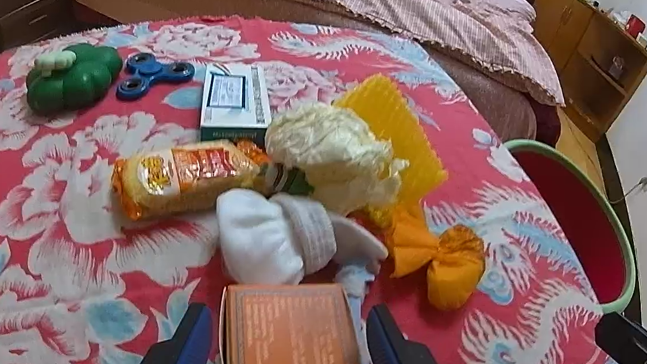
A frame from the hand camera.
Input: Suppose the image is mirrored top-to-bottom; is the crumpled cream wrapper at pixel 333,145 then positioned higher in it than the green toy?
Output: yes
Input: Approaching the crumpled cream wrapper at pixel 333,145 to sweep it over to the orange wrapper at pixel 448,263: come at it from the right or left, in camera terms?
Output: left
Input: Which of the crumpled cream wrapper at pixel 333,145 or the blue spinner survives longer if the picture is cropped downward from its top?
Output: the crumpled cream wrapper
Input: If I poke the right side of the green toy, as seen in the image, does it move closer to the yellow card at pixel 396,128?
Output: no
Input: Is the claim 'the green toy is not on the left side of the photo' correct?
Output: no
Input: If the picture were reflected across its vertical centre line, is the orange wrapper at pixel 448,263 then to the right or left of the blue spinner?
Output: left
